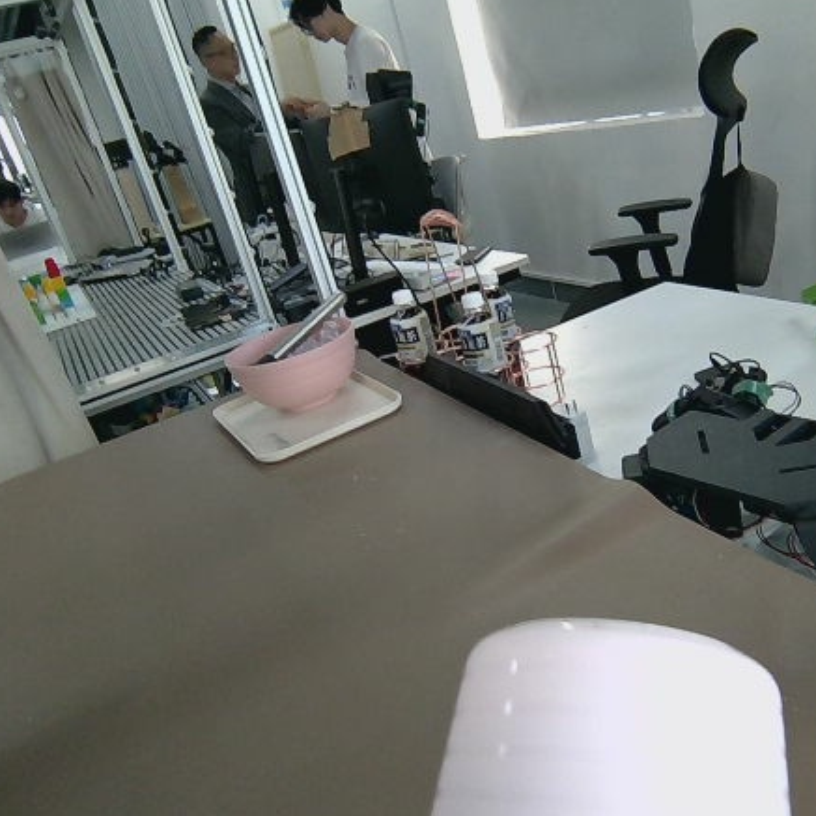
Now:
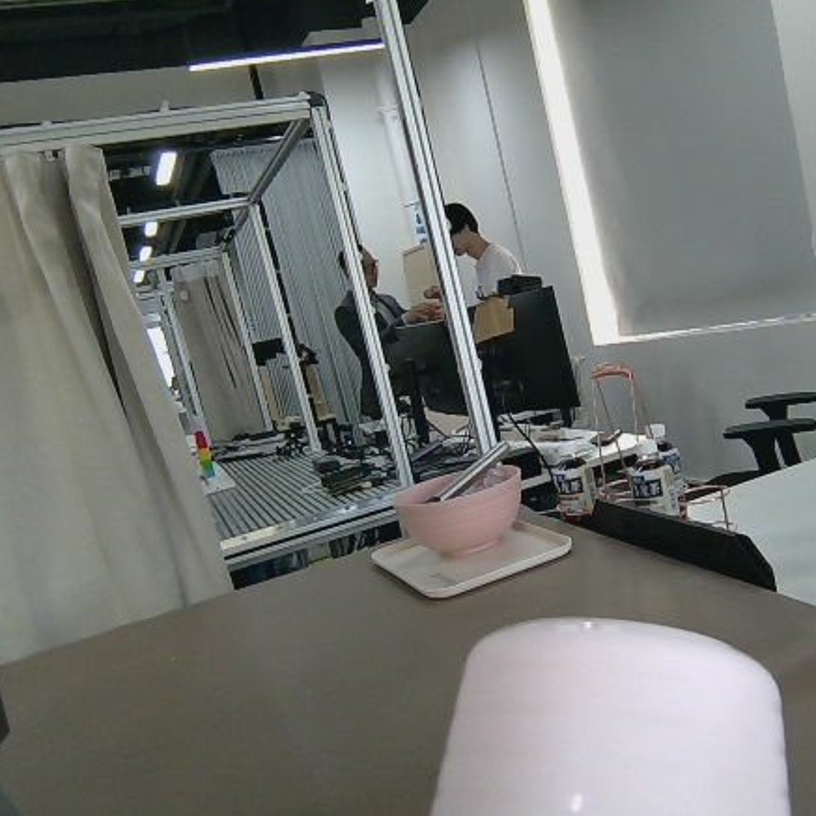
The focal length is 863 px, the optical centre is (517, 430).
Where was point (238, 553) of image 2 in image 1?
[96, 397]
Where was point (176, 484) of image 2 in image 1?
[16, 333]
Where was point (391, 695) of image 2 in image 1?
[210, 571]
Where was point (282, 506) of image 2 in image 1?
[143, 342]
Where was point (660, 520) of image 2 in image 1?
[478, 380]
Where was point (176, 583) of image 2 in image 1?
[34, 433]
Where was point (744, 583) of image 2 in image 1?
[545, 447]
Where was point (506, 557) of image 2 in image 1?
[341, 413]
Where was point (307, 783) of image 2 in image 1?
[123, 666]
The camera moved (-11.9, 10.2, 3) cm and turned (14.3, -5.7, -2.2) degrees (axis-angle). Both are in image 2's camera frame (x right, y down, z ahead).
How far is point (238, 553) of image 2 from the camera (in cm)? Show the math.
Same point in image 1: (96, 397)
Lens distortion: small
Corrected for the turn = (96, 397) rotated by (-14.3, 5.7, 2.2) degrees = (189, 598)
Disparity in x = 189 - 238 = -49 px
Pixels from centre = 189 - 517 = -328 px
Depth = (focal length · move right - pixels from centre · move ahead) / disparity = (863 · (-11.9) - (-328) · 3) / (-49) = (-10269.7 - (-984)) / (-49) = -9285.7 / (-49) = 189.5 cm
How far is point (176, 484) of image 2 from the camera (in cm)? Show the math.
Same point in image 1: (16, 333)
Lens distortion: small
Corrected for the turn = (16, 333) rotated by (-14.3, 5.7, 2.2) degrees = (125, 532)
Disparity in x = 125 - 176 = -51 px
Pixels from centre = 125 - 517 = -392 px
Depth = (focal length · move right - pixels from centre · move ahead) / disparity = (863 · (-11.9) - (-392) · 3) / (-51) = (-10269.7 - (-1176)) / (-51) = -9093.7 / (-51) = 178.3 cm
